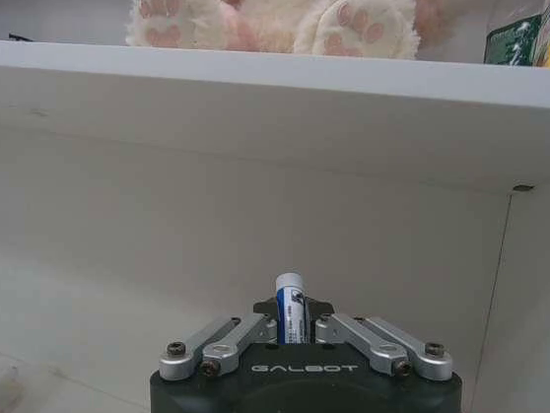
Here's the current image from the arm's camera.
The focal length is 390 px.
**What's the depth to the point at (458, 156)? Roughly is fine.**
270 mm

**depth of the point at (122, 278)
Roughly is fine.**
490 mm

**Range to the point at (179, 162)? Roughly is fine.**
481 mm

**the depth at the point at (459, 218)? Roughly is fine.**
387 mm

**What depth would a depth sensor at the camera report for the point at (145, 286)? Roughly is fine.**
480 mm

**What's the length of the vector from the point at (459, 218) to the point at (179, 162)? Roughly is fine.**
325 mm

